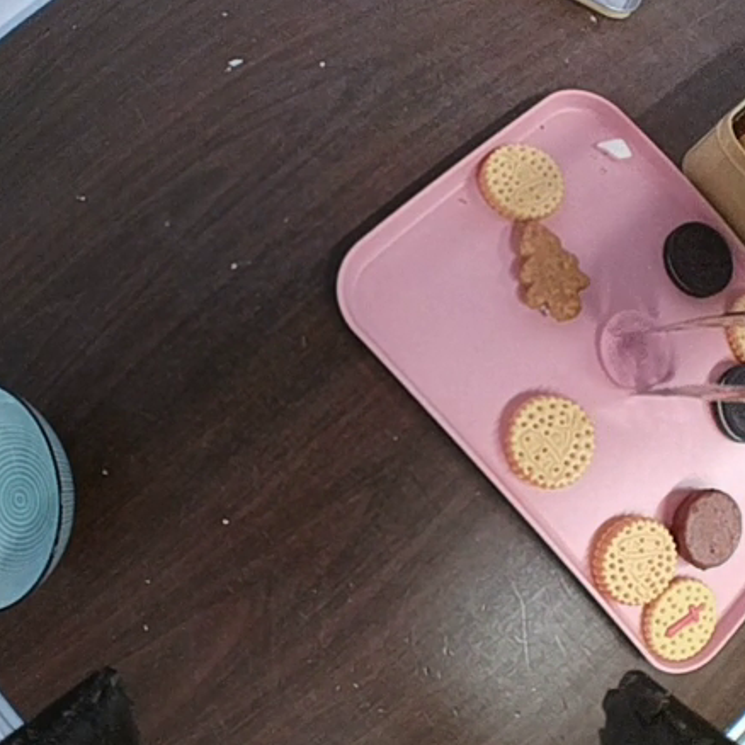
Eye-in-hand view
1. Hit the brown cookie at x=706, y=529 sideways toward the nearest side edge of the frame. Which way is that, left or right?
Right.
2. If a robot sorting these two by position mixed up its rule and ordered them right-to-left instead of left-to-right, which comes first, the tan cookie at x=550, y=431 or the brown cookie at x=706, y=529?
The brown cookie.
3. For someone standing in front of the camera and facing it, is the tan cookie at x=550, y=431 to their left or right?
Left.
